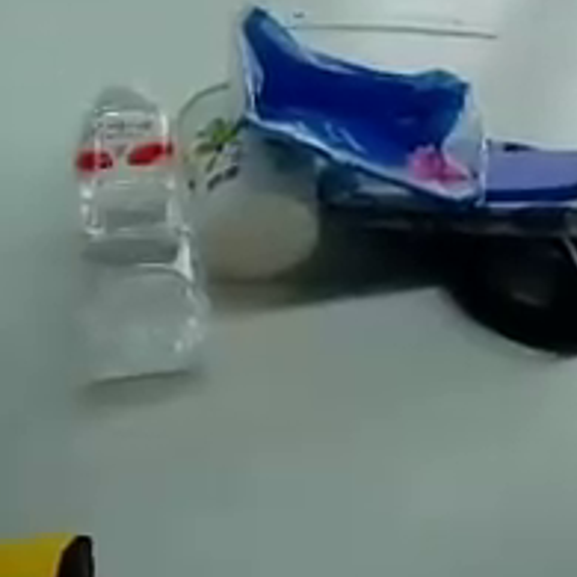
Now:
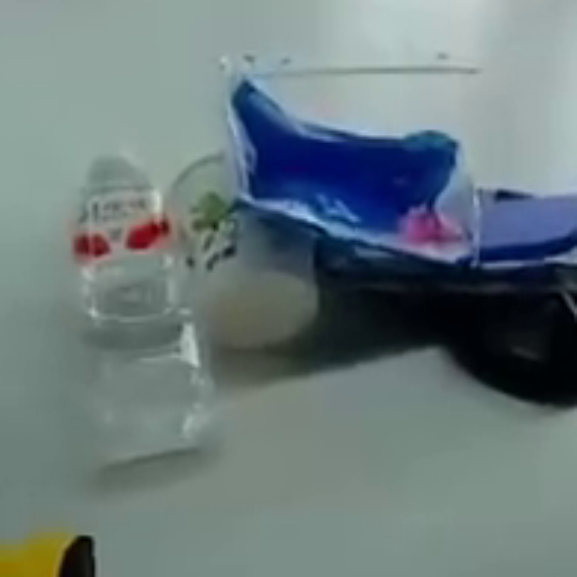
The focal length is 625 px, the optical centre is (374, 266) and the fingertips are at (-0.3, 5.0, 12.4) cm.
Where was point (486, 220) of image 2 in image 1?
[494, 166]
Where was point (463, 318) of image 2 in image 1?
[465, 259]
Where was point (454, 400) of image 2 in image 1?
[453, 341]
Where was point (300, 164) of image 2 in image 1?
[308, 93]
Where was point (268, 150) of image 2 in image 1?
[276, 75]
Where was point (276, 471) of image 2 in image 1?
[269, 397]
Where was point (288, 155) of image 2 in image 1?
[296, 83]
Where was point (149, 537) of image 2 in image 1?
[139, 460]
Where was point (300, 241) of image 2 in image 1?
[304, 165]
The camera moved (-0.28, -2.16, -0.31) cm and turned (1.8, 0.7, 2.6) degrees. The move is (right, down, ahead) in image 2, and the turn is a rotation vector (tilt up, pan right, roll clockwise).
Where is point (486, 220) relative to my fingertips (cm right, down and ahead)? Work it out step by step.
Match in image 1: (494, 166)
Lens distortion: small
With the camera's turn undone = (494, 166) rotated by (-1.8, -0.7, -2.6) degrees = (481, 181)
Parallax in y = 181 - 220 = -39 px
Pixels from centre = 181 - 266 = -85 px
Depth = (focal length × move down - pixels from centre × move ahead) / parallax = (625 × (-2.16) - (-85) × (-0.31)) / (-39) = (-1350 - 26.35) / (-39) = -1376.35 / (-39) = 35.3 cm
Right of the camera ≈ 6.5 cm
Down from the camera ≈ -2.6 cm
From the fingertips = (right, down, depth) - fingertips = (6.5, -2.6, 35.3) - (-0.3, 5.0, 12.4) = (6.8, -7.6, 22.9) cm
Between the fingers? no
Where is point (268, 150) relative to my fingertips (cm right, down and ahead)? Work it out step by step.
Match in image 1: (276, 75)
Lens distortion: too large to triangulate
Depth ≈ 27.4 cm
Right of the camera = (x - centre x) × depth / focal length = (268 - 374) × 27.4 / 625 = -4.6 cm
Down from the camera = (y - centre y) × depth / focal length = (150 - 266) × 27.4 / 625 = -5.1 cm
From the fingertips = (right, down, depth) - fingertips = (-4.6, -5.1, 27.4) - (-0.3, 5.0, 12.4) = (-4.3, -10.1, 15.0) cm
Between the fingers? no
